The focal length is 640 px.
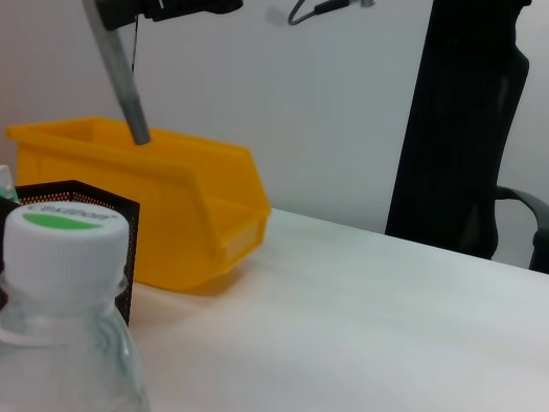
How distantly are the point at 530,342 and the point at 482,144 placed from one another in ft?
3.880

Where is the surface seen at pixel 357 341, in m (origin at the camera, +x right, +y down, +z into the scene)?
(0.068, 0.112, 0.531)

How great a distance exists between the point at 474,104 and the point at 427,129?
0.135 metres

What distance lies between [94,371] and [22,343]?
0.79 inches

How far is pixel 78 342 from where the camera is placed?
0.556 ft

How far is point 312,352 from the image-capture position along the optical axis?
499mm

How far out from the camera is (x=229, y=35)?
0.874m

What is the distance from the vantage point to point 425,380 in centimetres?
48.6

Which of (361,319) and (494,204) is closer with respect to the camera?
(361,319)

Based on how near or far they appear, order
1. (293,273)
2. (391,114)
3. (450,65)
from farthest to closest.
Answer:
(450,65), (391,114), (293,273)

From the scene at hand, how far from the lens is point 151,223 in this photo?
548 mm

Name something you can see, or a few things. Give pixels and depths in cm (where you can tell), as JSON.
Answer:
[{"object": "knife", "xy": [114, 63]}, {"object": "office chair", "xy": [547, 235], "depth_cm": 134.6}]

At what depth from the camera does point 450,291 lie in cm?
68.0

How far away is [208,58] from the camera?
888 millimetres

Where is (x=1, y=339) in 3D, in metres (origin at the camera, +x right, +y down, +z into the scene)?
(-0.072, 0.035, 0.170)

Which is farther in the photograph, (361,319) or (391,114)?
(391,114)

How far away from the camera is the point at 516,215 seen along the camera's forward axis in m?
2.446

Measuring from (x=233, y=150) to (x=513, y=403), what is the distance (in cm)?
34.0
